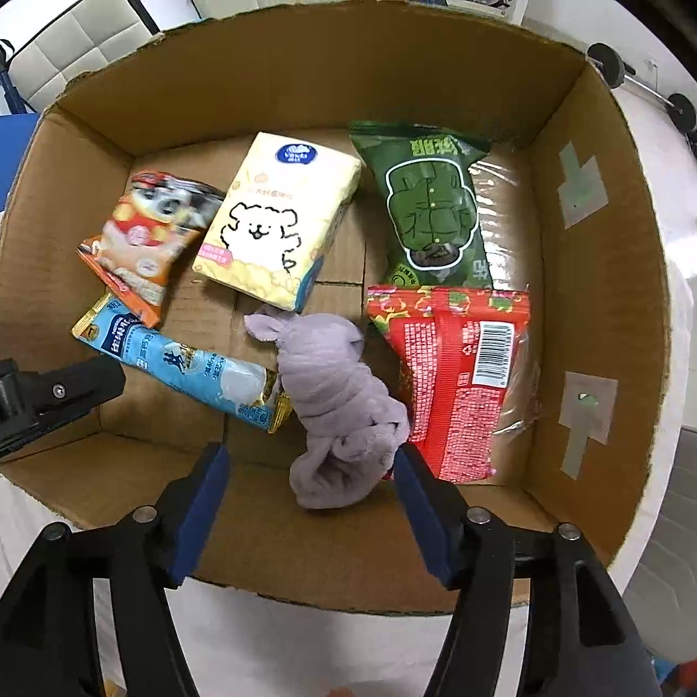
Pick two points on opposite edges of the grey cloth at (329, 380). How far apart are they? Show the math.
Physical size ≈ 9.7 cm
Endpoints: (311, 314), (362, 498)
Size in the image = √((362 − 311)² + (498 − 314)²) = 191 px
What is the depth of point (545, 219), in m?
0.160
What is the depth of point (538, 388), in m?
0.173
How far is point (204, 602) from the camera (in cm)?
22.1
